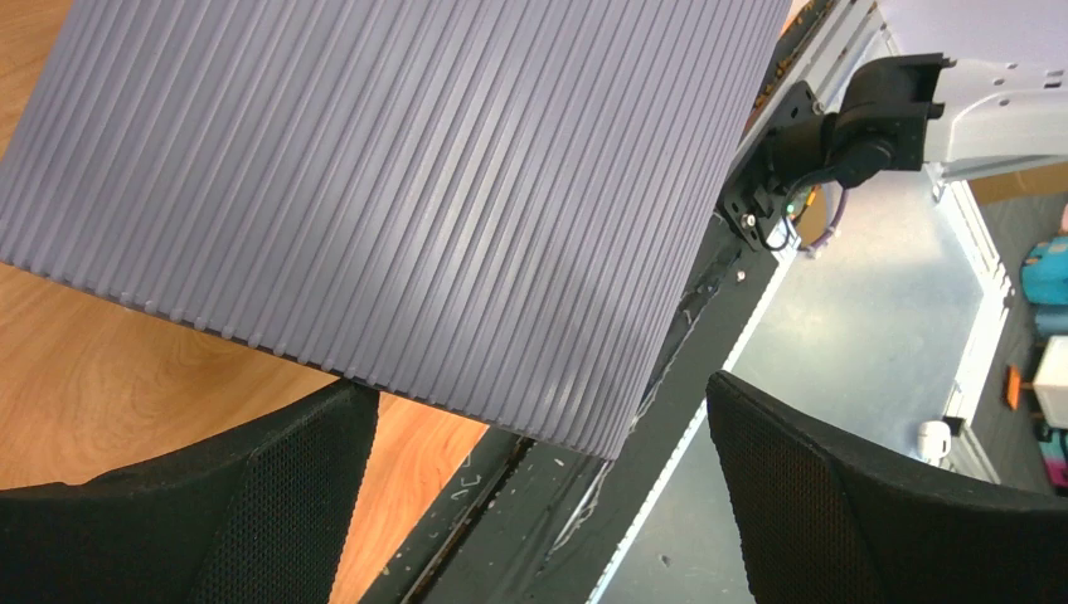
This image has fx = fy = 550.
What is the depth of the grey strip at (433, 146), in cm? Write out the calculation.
True size ≈ 15.0 cm
Edge pixels: (62, 30), (701, 231)
Size in the image = √((701 - 62)² + (231 - 30)²) = 670 px
Distance = focal length × true size / size in the image = 550 × 15.0 / 670 = 12.3 cm
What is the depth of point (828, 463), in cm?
8.4
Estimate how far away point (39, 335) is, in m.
0.25
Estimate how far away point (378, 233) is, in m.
0.12
